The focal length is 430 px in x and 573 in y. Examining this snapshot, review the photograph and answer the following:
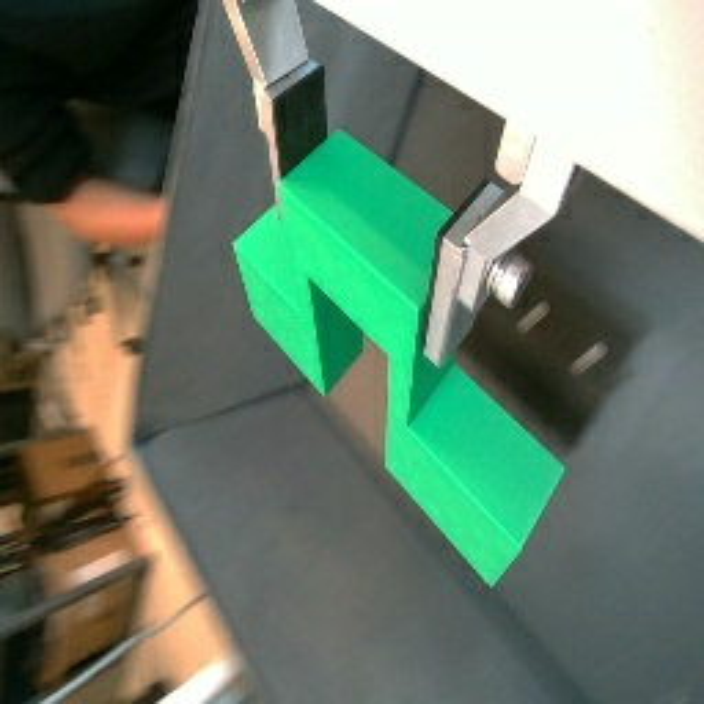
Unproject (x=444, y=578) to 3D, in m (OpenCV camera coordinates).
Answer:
(0.102, 0.173, 0.435)

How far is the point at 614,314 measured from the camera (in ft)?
1.130

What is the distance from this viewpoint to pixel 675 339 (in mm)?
322

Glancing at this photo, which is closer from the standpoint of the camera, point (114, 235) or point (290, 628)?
point (290, 628)

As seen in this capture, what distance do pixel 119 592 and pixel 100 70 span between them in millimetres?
1647

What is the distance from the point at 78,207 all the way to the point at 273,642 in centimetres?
66.5

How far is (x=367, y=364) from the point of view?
49.8cm

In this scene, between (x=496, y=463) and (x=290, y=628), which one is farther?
(x=290, y=628)

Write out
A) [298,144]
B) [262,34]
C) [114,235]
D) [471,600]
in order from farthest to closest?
[114,235] > [471,600] > [298,144] > [262,34]

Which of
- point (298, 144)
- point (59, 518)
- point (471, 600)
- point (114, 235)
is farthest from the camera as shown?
point (59, 518)

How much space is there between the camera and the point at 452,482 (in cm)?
16.4

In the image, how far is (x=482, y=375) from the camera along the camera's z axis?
41.4 cm

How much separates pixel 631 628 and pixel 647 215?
9.85 inches

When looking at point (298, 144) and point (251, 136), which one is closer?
point (298, 144)

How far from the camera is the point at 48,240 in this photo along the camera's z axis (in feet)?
5.899

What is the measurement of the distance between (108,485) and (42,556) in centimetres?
35.7

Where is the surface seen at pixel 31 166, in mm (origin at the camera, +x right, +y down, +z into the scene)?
(-499, -222, 678)

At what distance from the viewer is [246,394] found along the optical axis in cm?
54.4

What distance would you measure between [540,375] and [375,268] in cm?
29.3

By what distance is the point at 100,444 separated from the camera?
217.7cm

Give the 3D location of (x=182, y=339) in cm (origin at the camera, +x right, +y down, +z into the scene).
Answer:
(-19.7, -1.1, 52.2)

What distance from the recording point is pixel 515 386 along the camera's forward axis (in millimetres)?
395

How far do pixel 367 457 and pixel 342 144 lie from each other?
1.236ft
